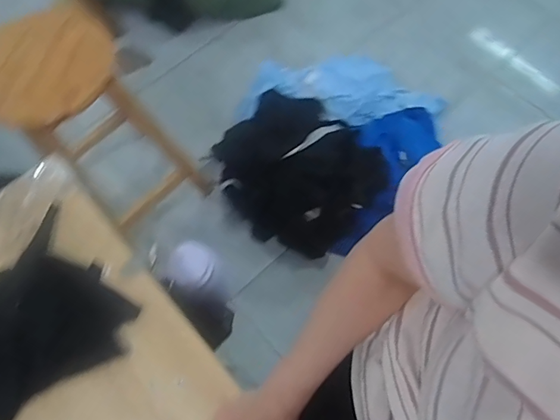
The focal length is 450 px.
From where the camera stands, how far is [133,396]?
51.8 centimetres

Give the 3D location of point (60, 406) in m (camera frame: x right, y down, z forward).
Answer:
(-0.246, 0.221, 0.511)

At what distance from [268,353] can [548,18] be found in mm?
1615

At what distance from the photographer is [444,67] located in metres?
1.589

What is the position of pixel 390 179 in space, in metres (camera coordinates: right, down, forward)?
(0.295, -0.080, 1.211)

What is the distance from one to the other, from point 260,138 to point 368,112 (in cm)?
35.8

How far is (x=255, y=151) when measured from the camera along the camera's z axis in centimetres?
127.7

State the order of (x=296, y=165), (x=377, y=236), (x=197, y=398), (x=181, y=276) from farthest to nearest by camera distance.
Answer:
(x=296, y=165) > (x=181, y=276) > (x=197, y=398) > (x=377, y=236)

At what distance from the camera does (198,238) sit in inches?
53.75

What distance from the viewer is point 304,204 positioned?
1281 mm

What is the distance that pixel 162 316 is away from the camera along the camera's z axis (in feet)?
1.791

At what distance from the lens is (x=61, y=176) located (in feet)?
2.028

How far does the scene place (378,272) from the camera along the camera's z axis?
16.21 inches

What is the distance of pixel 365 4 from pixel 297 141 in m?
0.639

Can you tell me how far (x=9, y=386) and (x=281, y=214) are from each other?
893 mm

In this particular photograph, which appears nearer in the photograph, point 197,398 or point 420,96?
point 197,398

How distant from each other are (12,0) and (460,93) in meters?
1.752

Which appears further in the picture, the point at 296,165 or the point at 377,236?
the point at 296,165

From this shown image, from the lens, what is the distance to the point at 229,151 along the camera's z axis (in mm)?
1307

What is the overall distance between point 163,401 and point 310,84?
1062 millimetres

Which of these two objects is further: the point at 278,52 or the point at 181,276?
the point at 278,52

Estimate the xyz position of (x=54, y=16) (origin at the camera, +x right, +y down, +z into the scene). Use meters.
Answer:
(-0.410, -0.352, 0.826)

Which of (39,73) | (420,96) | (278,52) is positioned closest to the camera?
(39,73)
